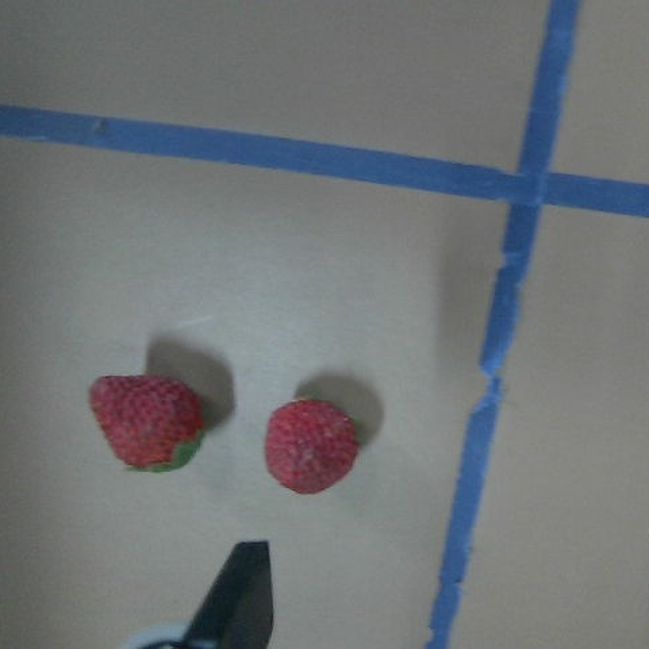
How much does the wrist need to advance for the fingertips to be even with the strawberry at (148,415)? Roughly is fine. 4cm
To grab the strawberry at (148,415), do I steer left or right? Left
